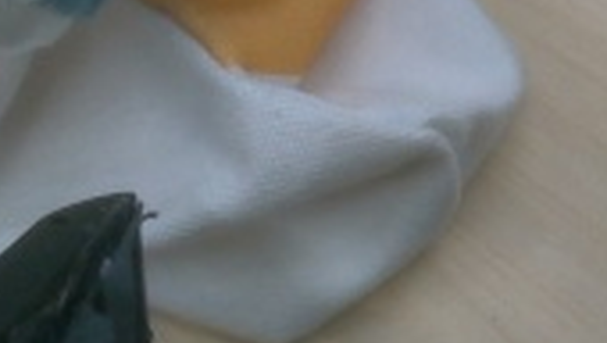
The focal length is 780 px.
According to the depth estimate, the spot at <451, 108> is 123 mm from the camera.
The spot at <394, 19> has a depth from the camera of 151 mm.
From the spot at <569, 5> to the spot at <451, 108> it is 59 mm.
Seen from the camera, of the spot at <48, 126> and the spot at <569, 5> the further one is the spot at <569, 5>.
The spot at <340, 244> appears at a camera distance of 124 mm.
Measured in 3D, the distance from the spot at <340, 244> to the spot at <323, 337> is 20 mm.
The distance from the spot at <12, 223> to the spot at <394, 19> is 78 mm.
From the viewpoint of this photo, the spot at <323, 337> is 134 mm away.
